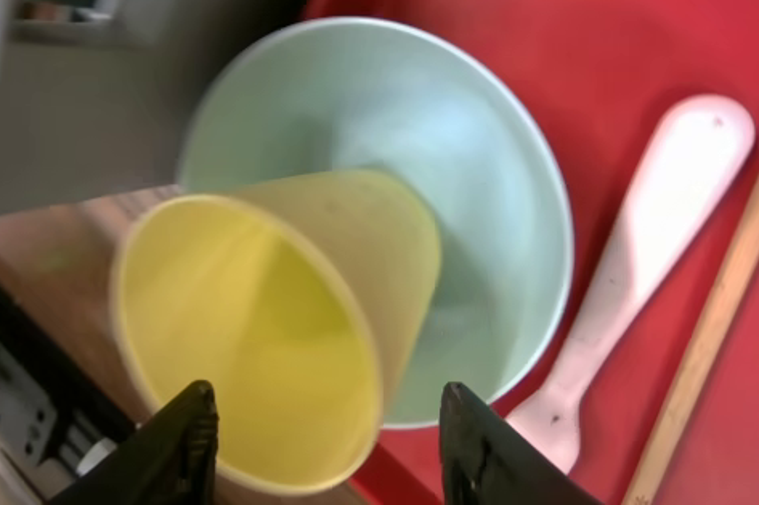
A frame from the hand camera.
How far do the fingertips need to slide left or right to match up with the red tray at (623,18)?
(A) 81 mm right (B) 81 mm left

A

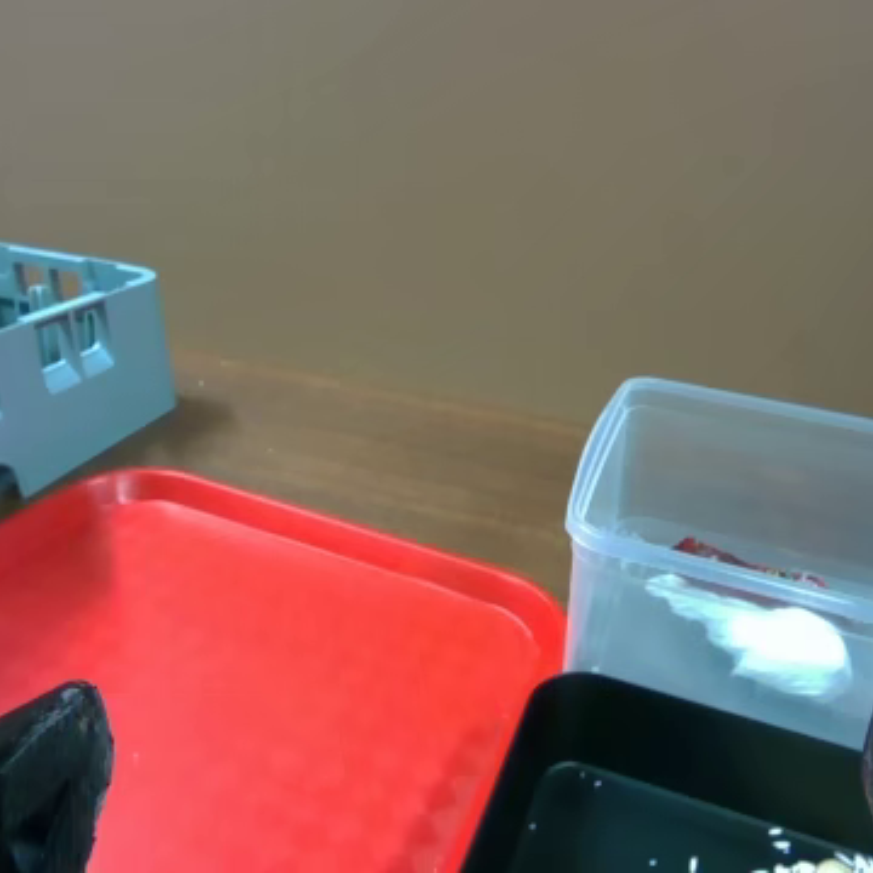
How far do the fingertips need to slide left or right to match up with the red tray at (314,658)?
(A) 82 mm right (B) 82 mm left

B

